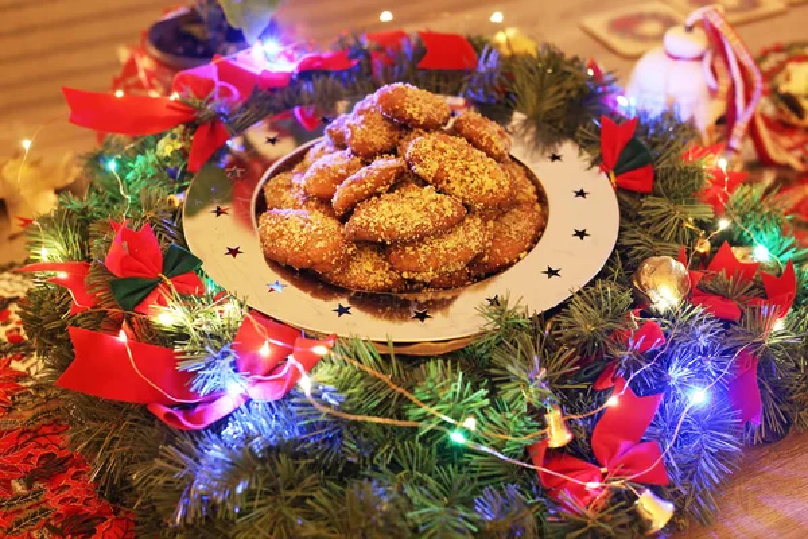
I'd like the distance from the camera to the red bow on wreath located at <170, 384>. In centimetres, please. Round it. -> 72
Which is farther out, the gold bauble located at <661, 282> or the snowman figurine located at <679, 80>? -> snowman figurine
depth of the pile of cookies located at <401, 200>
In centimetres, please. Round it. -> 75
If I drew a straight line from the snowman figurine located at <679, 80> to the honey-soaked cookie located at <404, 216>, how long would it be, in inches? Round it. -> 17
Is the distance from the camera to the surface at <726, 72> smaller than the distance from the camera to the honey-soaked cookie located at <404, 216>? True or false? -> false
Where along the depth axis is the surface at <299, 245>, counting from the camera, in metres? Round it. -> 0.75
